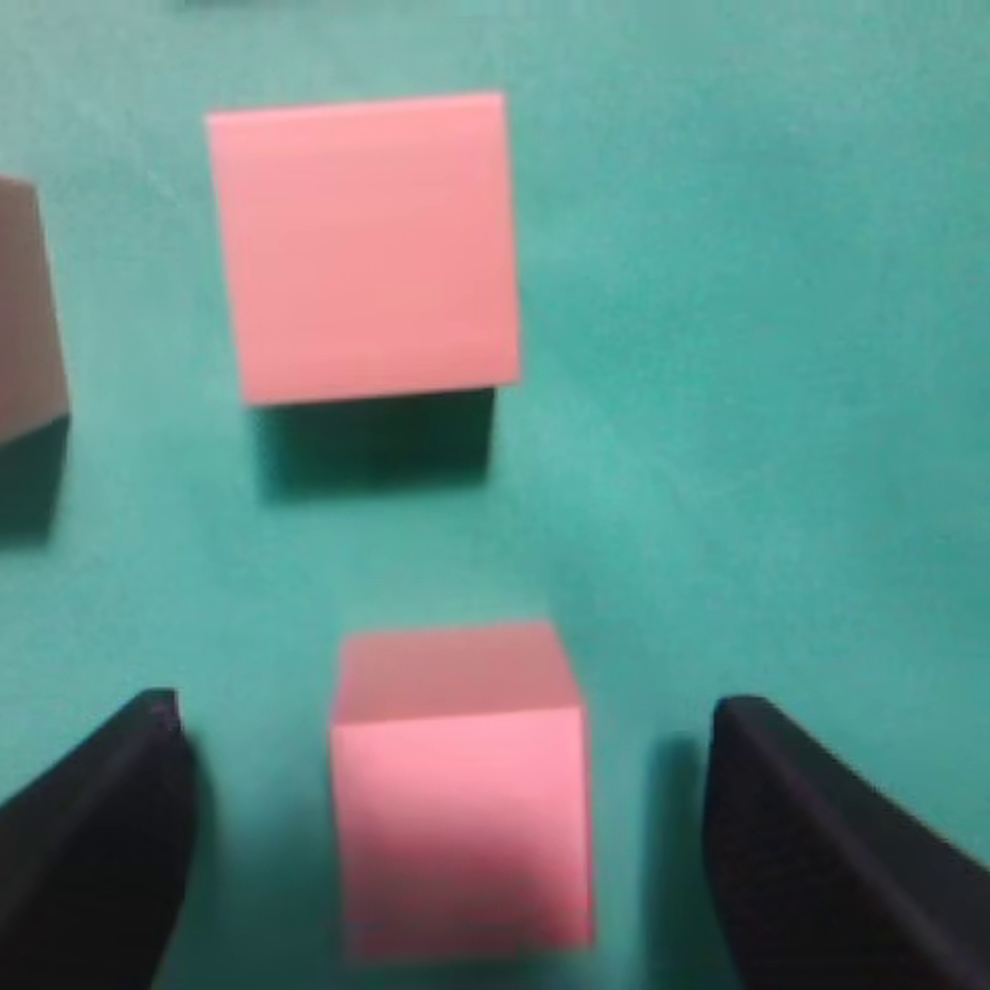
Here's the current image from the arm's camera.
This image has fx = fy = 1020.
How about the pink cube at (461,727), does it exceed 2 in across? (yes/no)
no
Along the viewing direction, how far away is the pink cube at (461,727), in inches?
It's roughly 4.6 in from the lens.
